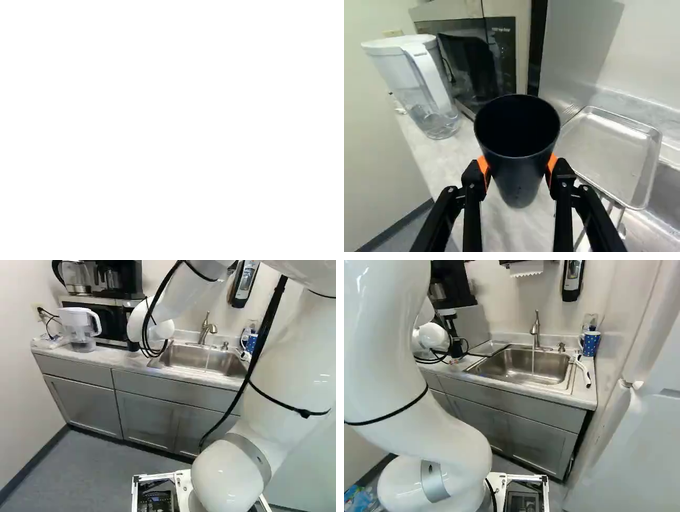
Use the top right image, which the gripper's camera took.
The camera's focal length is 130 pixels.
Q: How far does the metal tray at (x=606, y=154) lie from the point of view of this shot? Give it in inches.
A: 13.6 inches
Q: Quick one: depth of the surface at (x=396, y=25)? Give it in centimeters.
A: 43.0 centimeters
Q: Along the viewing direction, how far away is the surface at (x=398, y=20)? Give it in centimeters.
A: 42.7 centimeters
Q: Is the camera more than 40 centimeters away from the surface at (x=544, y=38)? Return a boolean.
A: false
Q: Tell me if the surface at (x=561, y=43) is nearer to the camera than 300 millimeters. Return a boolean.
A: true
